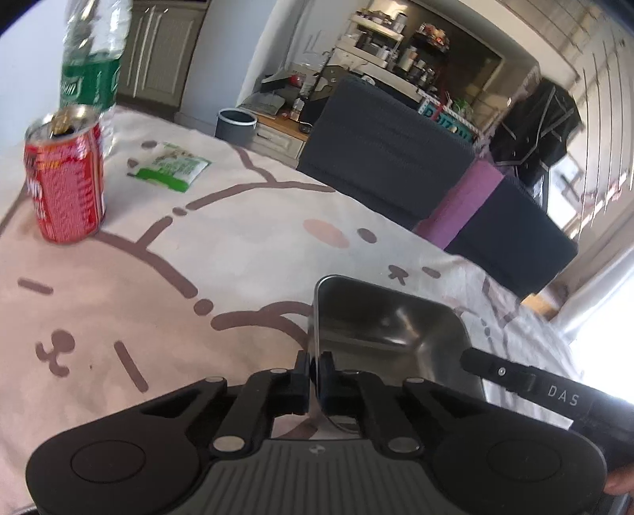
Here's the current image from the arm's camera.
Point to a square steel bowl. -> (388, 329)
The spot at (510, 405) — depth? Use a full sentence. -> The spot at (510, 405) lies at roughly 26.2 centimeters from the camera.
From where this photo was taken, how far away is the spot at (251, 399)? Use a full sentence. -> The depth of the spot at (251, 399) is 8.1 centimeters.
